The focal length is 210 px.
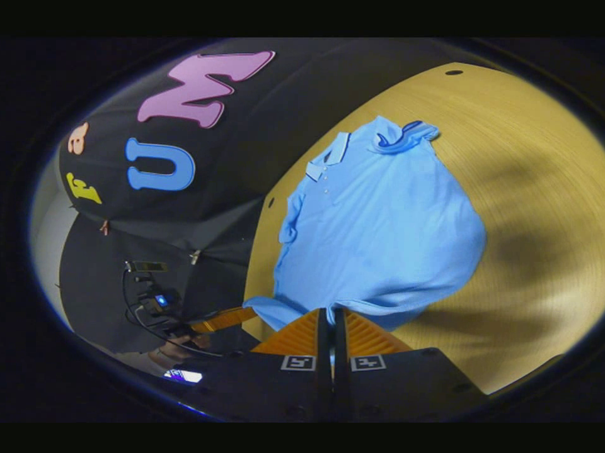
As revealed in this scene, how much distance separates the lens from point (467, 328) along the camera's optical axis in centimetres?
9.4

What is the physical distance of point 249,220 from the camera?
0.990m

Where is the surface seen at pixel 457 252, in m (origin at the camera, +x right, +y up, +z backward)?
(0.129, -0.025, -0.131)

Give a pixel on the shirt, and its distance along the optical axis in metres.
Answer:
[379,233], 0.230 metres

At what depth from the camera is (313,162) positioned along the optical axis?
0.579 metres

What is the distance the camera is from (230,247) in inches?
41.00

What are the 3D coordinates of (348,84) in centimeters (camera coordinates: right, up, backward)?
(11.5, 48.0, -44.3)

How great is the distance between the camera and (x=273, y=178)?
862 mm

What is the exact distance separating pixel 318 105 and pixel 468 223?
59.2 cm

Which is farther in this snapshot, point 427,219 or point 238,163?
point 238,163

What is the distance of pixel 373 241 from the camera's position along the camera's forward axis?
23.3 cm

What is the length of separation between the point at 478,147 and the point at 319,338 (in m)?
0.252

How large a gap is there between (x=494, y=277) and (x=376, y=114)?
1.528 feet

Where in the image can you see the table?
(542,189)

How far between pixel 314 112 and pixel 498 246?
64.2cm

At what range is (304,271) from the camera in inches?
13.84

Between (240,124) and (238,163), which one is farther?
(238,163)

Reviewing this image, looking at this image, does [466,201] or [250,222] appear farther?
[250,222]

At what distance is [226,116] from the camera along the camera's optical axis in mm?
526
